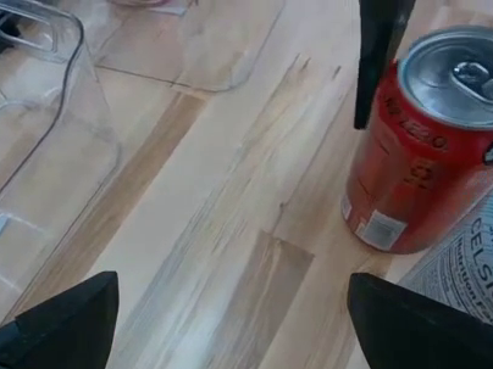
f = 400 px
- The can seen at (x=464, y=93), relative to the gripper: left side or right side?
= right
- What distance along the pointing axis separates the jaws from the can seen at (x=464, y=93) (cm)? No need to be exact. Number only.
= 7
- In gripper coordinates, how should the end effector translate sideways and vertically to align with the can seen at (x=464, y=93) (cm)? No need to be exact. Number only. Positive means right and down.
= 10, -5
